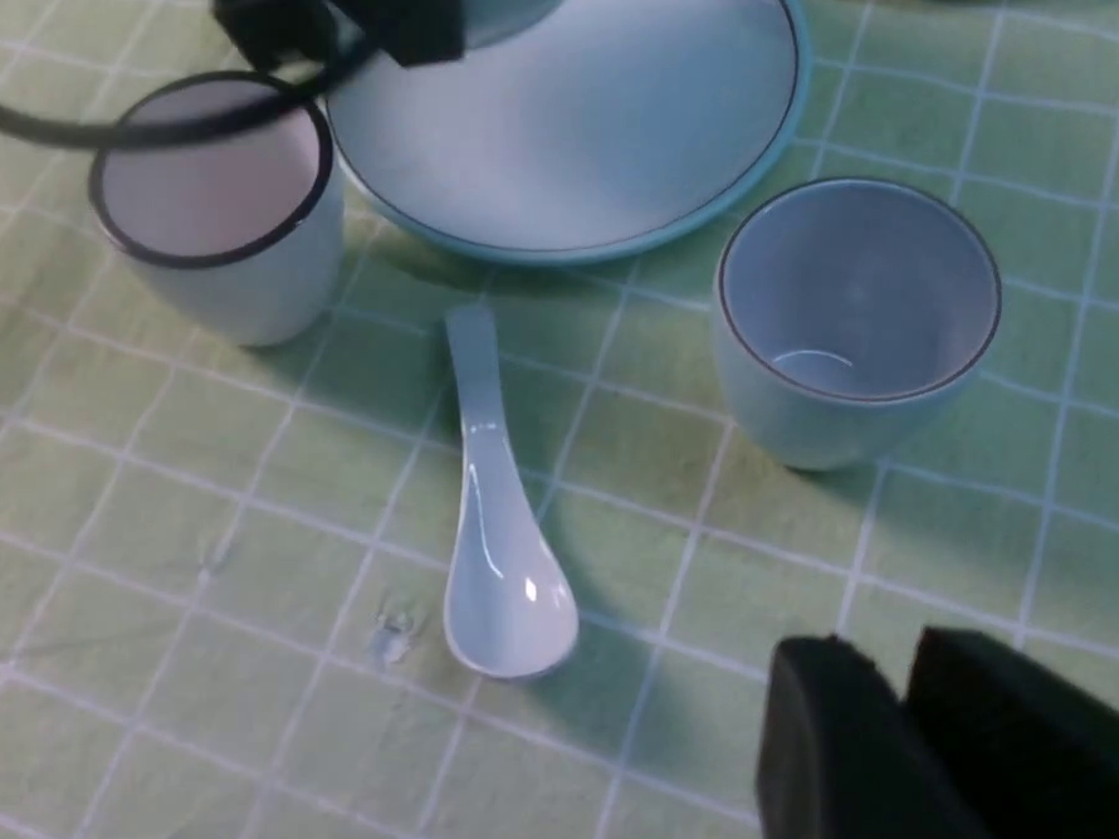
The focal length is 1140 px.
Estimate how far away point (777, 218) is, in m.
0.325
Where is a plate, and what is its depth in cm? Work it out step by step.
Position in the image: (558, 150)
Endpoints: (386, 216), (801, 17)
Size in the image = √((801 − 386)² + (216 − 17)²) = 460 px
Actual size ≈ 17.3 cm
Distance = focal length × actual size ÷ size in the image = 1140 × 17.3 ÷ 460 = 42.9 cm
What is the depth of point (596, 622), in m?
0.353
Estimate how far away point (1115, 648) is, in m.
0.332
